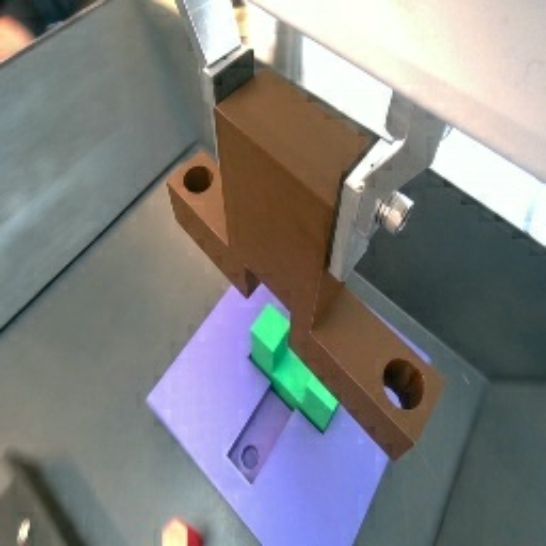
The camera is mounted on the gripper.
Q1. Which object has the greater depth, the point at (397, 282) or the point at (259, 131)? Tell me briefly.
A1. I'd go with the point at (397, 282).

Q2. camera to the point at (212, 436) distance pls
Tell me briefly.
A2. Its depth is about 0.345 m.

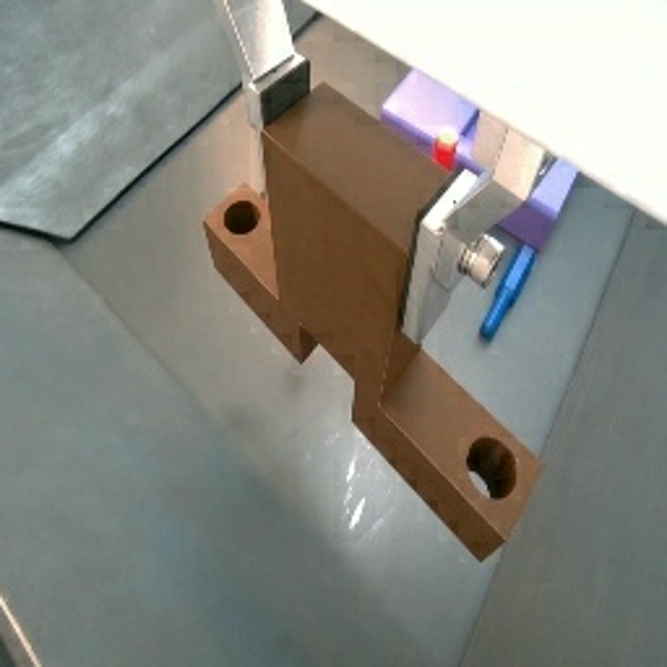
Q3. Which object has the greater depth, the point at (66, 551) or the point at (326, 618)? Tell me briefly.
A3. I'd go with the point at (326, 618).

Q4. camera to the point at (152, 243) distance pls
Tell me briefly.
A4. Its depth is about 0.500 m.

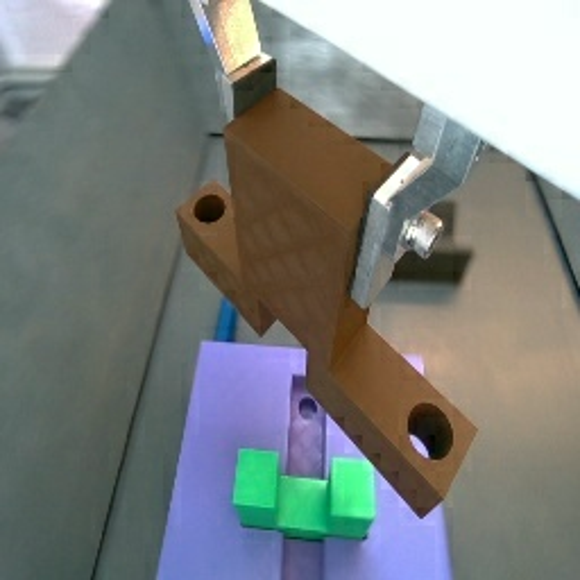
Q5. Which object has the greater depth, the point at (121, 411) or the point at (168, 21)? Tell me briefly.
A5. I'd go with the point at (168, 21).

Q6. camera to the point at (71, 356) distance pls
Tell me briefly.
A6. Its depth is about 0.355 m.

